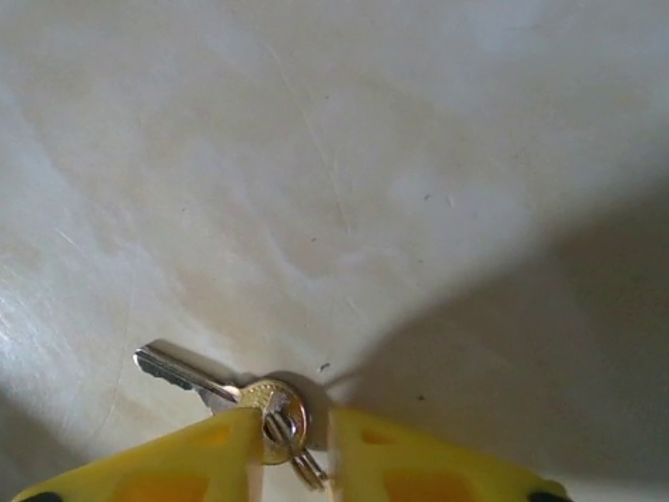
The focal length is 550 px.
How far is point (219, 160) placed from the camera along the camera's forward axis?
0.280 ft

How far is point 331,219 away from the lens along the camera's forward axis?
0.08m

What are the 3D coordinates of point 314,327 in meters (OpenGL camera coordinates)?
(-0.003, -0.012, -0.090)

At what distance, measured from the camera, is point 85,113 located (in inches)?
3.47

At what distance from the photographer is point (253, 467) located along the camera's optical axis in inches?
3.10

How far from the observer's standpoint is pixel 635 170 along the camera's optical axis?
7.4 centimetres

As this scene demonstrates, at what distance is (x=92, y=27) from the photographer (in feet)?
0.27

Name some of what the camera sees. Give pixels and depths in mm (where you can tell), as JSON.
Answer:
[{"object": "small ring", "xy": [304, 457]}, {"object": "key", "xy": [194, 375], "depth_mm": 97}, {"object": "table", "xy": [406, 92], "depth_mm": 77}]

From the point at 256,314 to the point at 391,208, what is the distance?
0.03 metres

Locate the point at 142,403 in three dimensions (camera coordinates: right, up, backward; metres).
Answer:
(-0.036, -0.028, -0.102)

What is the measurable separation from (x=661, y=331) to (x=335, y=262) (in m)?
0.05

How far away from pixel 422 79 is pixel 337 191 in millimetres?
20

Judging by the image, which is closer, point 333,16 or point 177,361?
point 333,16

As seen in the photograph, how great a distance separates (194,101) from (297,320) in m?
0.04

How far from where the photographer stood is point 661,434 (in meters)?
0.08

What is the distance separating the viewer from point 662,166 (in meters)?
0.07
